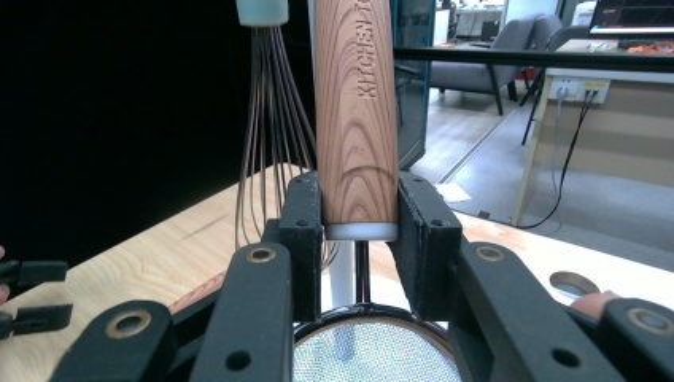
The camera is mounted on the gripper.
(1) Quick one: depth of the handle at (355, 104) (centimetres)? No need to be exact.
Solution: 10
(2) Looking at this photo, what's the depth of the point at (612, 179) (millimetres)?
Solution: 1978
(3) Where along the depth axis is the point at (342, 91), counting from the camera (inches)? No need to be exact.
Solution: 4
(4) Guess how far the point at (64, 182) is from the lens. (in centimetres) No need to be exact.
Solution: 98
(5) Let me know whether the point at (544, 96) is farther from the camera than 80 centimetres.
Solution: Yes
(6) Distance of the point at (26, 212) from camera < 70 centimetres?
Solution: No
